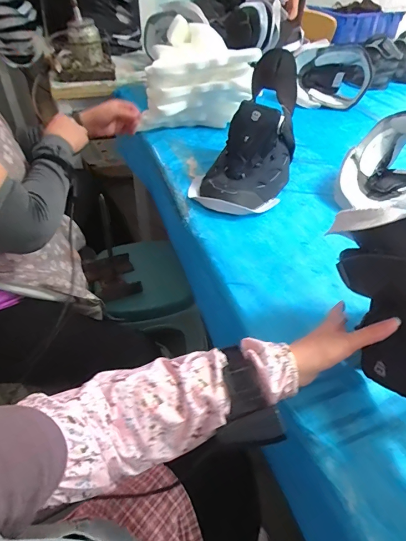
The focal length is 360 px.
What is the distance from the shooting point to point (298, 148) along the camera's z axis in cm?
93.1

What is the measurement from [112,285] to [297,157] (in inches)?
23.45

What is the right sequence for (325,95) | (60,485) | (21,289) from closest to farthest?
(60,485) → (21,289) → (325,95)

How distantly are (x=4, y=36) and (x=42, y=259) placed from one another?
63.49 inches

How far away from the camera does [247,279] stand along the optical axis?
1.993 ft

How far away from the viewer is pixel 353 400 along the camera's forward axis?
456mm

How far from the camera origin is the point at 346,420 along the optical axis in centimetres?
43.9

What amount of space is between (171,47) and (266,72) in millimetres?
455

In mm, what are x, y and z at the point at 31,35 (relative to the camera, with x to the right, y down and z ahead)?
(-799, -1096, 1732)

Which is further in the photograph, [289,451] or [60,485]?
[289,451]

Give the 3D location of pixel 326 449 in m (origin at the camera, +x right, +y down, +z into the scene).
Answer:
(0.141, 0.205, 0.410)

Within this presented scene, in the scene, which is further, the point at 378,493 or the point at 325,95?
the point at 325,95

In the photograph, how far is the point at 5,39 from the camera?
182.6 cm

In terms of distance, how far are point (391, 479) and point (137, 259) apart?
845 mm

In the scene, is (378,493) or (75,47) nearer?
(378,493)

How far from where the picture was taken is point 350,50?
3.558 feet

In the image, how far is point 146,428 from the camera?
1.185 feet

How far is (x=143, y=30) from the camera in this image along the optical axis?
1472 mm

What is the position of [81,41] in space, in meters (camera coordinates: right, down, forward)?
(-0.419, -0.792, 1.278)

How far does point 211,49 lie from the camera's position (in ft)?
3.803

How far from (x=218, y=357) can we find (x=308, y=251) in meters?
0.338

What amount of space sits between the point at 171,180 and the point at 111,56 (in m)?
0.968

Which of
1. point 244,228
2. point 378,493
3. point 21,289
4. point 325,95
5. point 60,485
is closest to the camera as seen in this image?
point 60,485
